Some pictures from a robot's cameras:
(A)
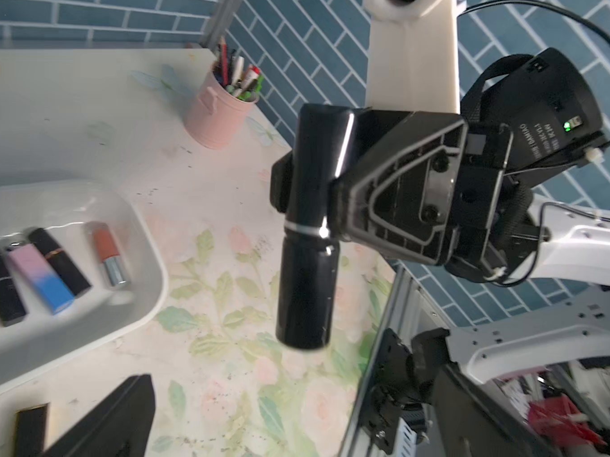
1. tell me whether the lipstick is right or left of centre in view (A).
left
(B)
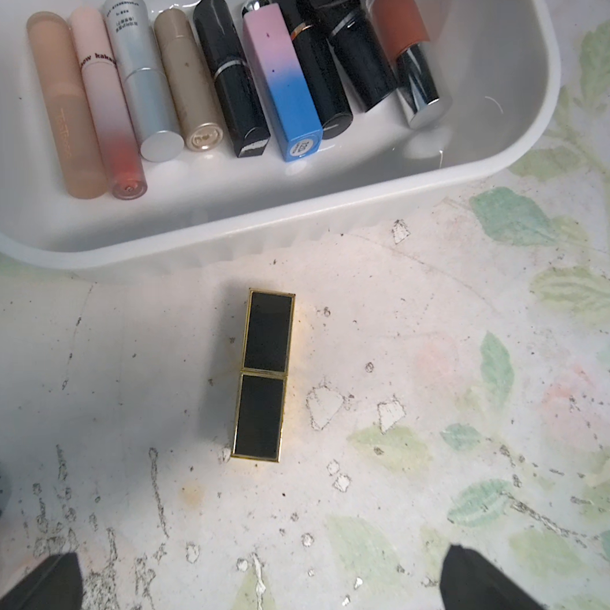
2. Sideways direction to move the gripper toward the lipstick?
left
